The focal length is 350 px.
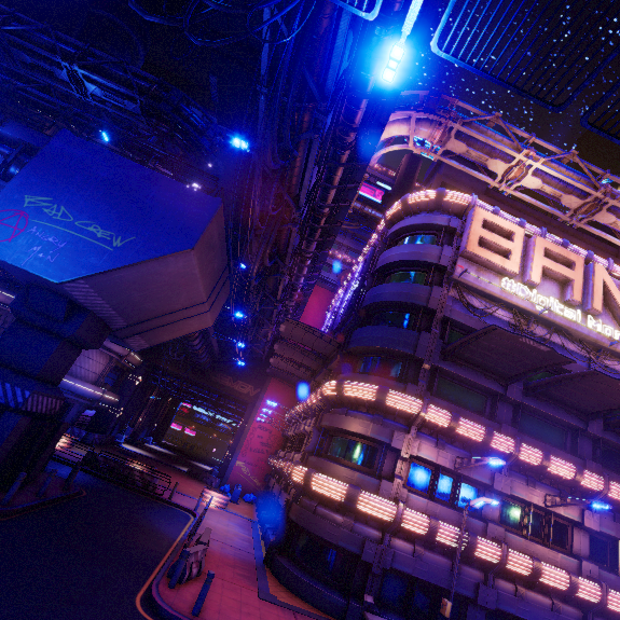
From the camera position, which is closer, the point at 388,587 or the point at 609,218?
the point at 388,587

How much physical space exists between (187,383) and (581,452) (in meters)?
39.1

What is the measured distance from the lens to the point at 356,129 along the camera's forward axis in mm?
14668

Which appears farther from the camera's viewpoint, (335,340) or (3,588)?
(335,340)

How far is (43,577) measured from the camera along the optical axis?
30.2 feet

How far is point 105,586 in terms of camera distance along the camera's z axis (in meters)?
9.89

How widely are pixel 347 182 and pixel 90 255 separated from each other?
11.5 metres

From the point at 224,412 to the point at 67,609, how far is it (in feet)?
121

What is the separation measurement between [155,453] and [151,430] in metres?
8.88

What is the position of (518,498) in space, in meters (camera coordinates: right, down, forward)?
(10.24, 9.28, 16.30)

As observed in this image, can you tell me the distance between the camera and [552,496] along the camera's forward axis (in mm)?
16420

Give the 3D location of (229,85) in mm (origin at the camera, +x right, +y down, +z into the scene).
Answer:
(-3815, -10658, 16930)

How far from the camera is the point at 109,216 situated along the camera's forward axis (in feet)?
46.8

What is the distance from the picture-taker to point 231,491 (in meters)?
34.9

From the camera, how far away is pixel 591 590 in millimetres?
14328

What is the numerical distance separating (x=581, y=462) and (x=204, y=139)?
98.3 feet

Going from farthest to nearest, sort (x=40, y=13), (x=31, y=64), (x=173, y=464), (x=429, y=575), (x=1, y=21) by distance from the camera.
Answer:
(x=40, y=13)
(x=173, y=464)
(x=31, y=64)
(x=1, y=21)
(x=429, y=575)

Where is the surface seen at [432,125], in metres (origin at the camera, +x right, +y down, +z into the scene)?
(7.22, -10.75, 20.24)

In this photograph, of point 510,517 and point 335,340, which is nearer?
point 510,517

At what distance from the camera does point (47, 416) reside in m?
15.8

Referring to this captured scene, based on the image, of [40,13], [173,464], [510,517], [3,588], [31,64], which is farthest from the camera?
[40,13]

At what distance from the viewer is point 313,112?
1144 centimetres

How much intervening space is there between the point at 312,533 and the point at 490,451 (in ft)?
30.8
